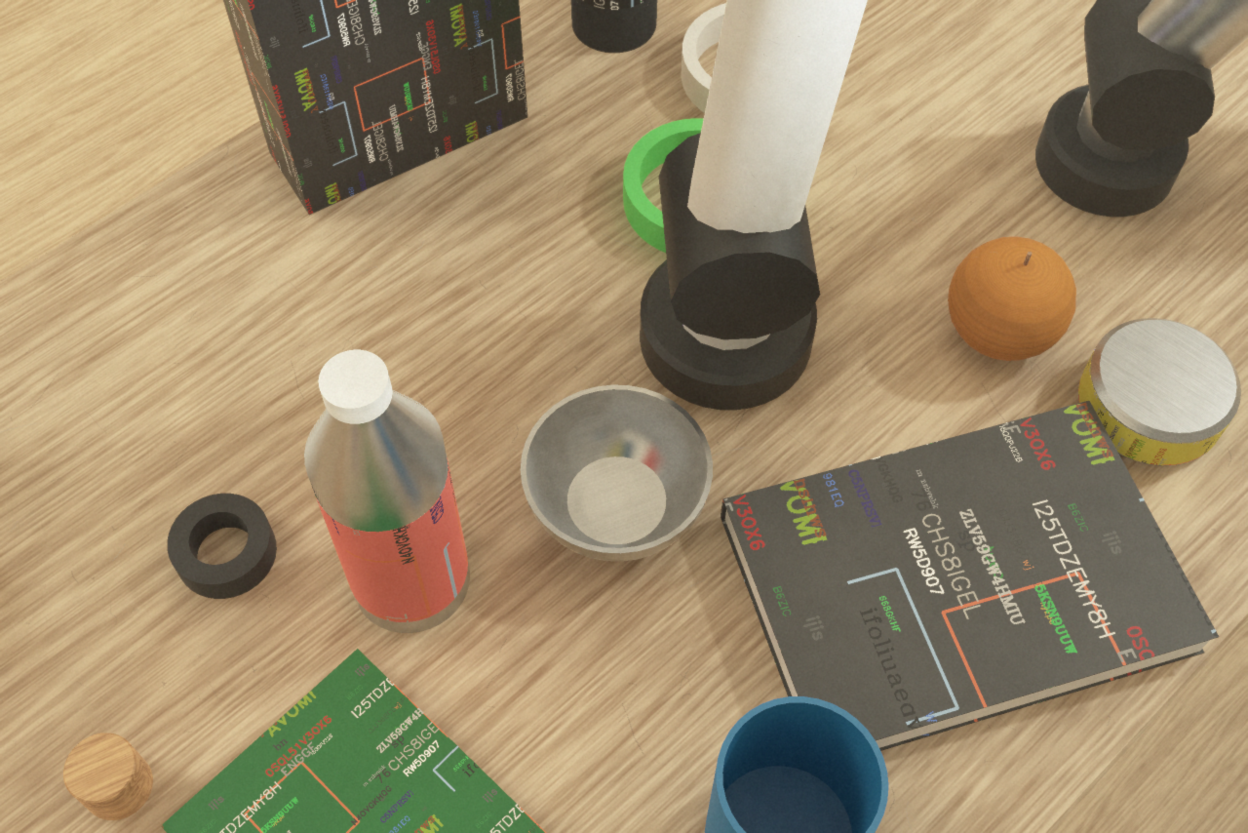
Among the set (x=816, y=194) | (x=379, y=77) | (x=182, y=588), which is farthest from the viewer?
(x=816, y=194)

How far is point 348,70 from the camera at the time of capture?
2.800 ft

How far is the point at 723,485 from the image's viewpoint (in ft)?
2.725

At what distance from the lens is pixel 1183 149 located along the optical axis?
91.7cm

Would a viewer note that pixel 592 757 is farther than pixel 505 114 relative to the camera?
No

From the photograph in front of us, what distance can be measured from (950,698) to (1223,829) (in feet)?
2.581

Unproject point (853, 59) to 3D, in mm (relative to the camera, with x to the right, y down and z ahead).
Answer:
(159, -247, 1004)

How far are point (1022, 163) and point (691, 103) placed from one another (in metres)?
0.223

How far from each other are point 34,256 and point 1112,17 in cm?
130.6

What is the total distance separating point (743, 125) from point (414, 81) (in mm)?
286

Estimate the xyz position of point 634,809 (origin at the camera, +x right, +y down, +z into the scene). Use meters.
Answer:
(0.005, 0.199, 0.734)

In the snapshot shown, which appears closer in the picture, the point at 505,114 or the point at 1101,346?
the point at 1101,346

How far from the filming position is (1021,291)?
0.822 meters

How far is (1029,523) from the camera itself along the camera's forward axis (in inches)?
31.22

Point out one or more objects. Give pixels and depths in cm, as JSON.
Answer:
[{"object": "cylinder", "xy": [108, 776], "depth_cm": 70.9}, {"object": "can", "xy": [1161, 390], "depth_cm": 82.3}]

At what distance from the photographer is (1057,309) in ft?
2.713

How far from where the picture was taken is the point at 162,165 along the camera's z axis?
178.9 centimetres

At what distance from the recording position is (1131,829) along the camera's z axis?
137.1 centimetres
